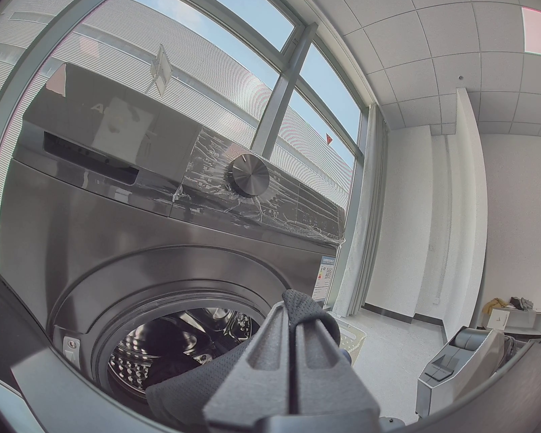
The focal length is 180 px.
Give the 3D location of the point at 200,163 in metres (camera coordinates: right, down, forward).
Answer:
(-0.084, -0.062, 0.196)

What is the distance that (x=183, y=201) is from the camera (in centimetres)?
19.0

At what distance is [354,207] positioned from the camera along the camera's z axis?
197.9cm

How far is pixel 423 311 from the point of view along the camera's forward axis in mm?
1644

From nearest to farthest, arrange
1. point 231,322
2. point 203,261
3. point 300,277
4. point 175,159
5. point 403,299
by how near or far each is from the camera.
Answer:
point 175,159 < point 203,261 < point 300,277 < point 231,322 < point 403,299

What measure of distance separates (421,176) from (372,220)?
3.537 ft

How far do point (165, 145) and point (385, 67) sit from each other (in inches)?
101.87

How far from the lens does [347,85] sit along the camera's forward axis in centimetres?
182.0

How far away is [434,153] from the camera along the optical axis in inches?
75.98

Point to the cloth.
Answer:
[188,391]

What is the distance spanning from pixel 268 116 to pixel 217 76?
1.463ft

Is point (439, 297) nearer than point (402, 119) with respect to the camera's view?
Yes

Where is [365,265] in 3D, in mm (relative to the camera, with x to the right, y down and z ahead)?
(1111, 589, 1855)

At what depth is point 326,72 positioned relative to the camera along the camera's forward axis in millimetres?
1561

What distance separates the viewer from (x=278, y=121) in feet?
3.545

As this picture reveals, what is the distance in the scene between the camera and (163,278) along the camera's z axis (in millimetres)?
193

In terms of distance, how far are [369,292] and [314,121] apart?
2.260 m

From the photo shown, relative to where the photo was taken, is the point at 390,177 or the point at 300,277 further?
the point at 390,177
